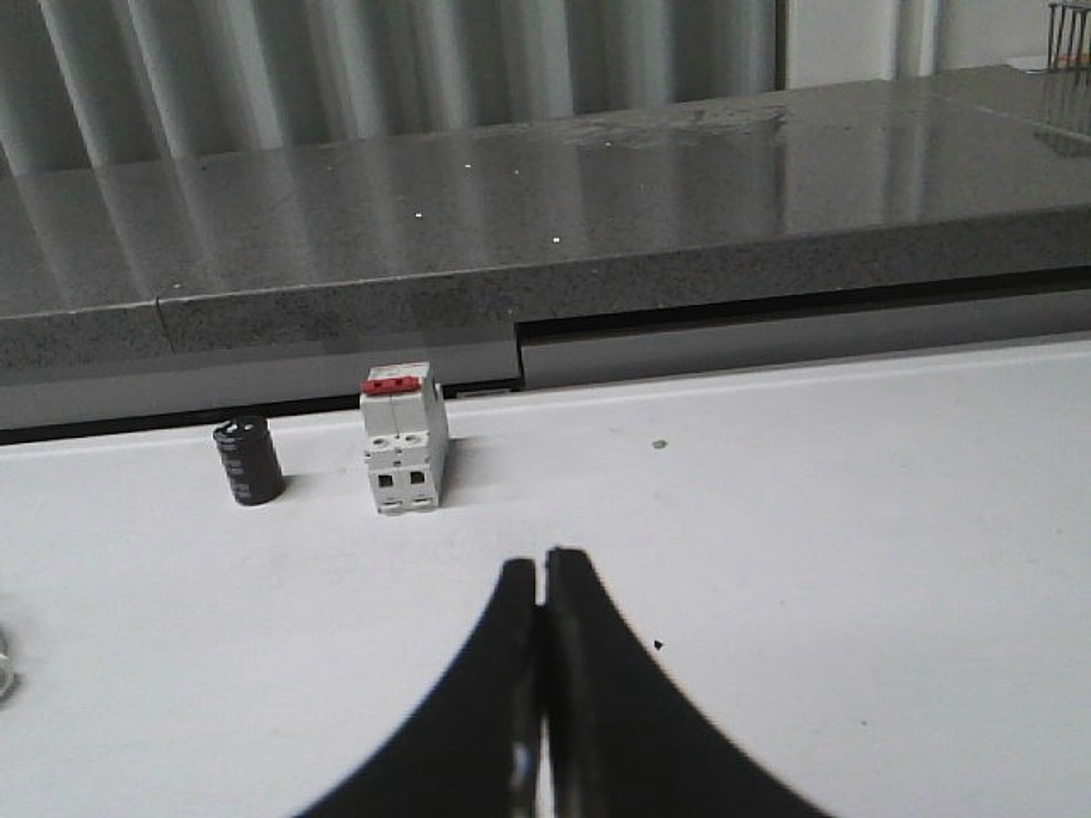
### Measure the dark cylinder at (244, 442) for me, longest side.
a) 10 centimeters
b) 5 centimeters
b

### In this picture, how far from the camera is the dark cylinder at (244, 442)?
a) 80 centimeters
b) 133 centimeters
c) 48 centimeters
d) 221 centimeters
c

